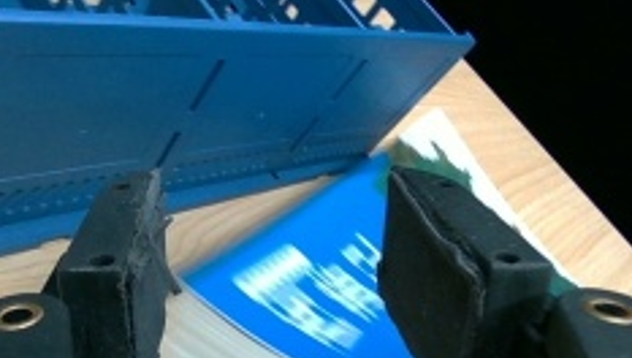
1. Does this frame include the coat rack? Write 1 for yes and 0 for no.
0
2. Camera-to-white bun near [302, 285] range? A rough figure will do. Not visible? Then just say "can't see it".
can't see it
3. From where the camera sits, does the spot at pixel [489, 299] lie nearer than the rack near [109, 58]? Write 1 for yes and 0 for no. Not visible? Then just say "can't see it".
1.
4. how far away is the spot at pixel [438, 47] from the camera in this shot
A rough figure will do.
29 cm.
